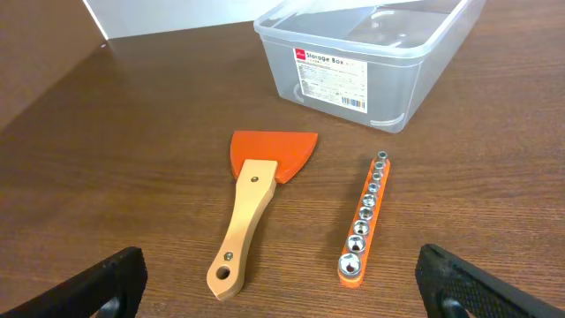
How far would the fingers have to move in a straight line to touch the orange scraper, in centimeters? Digits only.
Answer:
20.5
How far back from the lens is the container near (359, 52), in centimeters? Digits only.
Answer:
24.3
How far above or below the gripper's pointing line is the container in the wrist camera image, in centimeters? Digits only. Positive means up.
Answer:
+4.7
How far laterally do the gripper fingers have to travel to be aligned with the container, in centimeters? Digits only. Count left as positive.
Answer:
-6.5
